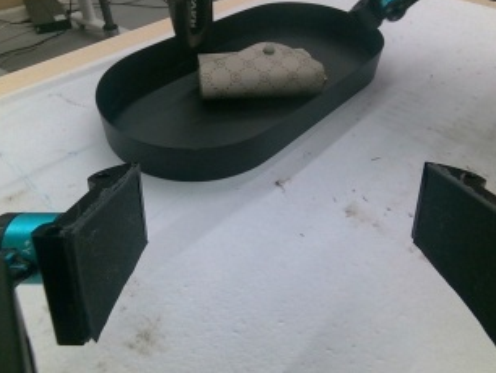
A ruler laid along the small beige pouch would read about 11cm.
